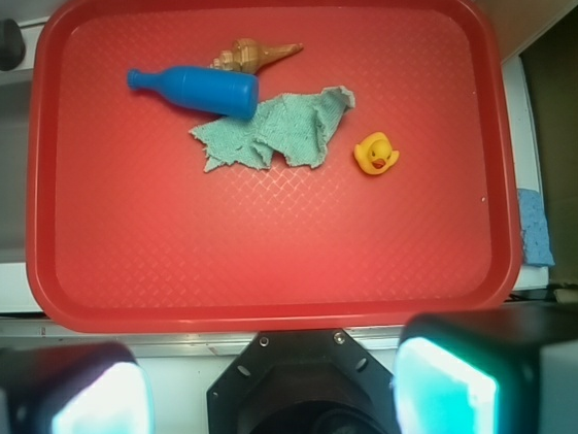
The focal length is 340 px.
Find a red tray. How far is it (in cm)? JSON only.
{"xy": [271, 292], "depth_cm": 28.2}
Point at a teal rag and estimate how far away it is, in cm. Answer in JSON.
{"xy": [277, 132], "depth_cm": 27.8}
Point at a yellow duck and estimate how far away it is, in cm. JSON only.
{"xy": [375, 155], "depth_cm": 27.6}
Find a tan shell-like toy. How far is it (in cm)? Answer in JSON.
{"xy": [250, 55], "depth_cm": 26.9}
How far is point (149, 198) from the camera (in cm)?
28.5
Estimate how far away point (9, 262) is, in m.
0.29
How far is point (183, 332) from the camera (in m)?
0.27
